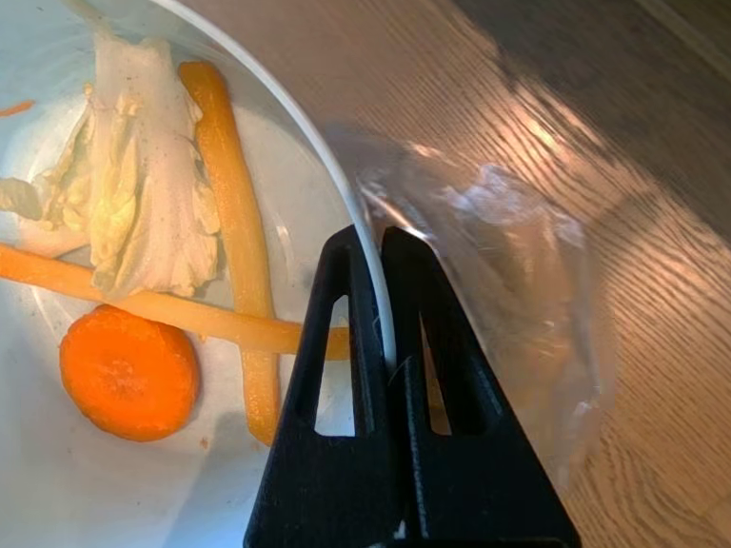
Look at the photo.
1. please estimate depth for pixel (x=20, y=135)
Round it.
roughly 13 centimetres
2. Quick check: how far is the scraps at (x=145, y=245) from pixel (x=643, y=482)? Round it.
roughly 48 centimetres
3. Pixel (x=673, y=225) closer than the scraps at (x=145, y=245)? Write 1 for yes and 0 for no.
0
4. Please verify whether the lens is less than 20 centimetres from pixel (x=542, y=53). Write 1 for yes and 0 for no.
0
